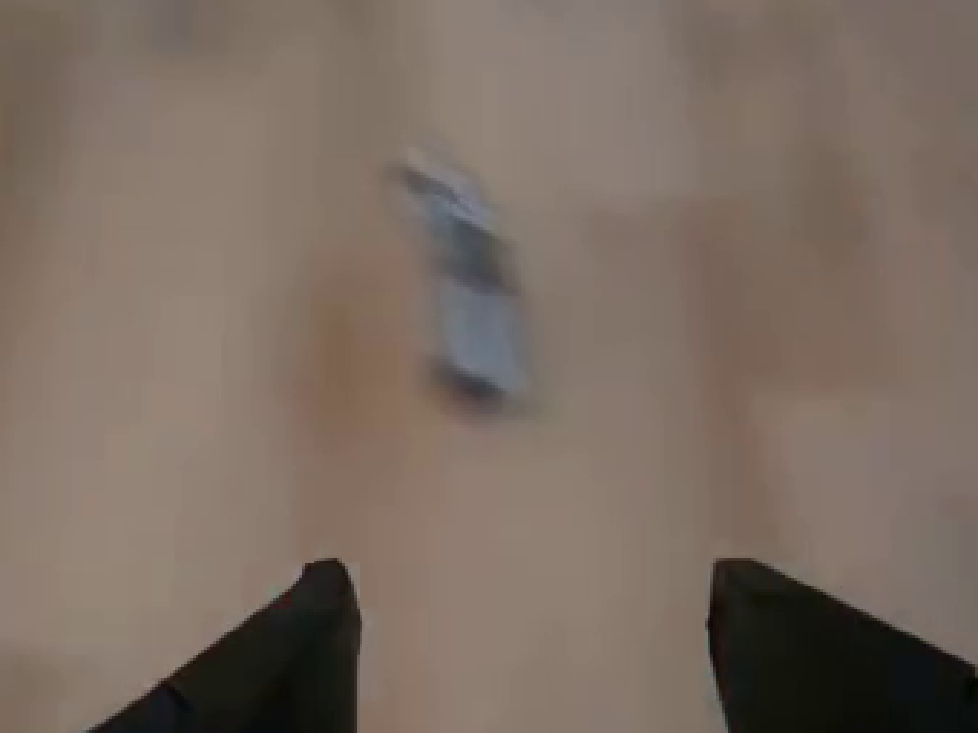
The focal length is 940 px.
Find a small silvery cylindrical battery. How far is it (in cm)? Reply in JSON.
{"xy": [481, 369], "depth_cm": 28.3}
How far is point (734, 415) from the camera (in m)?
0.281
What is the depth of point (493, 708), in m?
0.245
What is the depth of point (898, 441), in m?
0.275
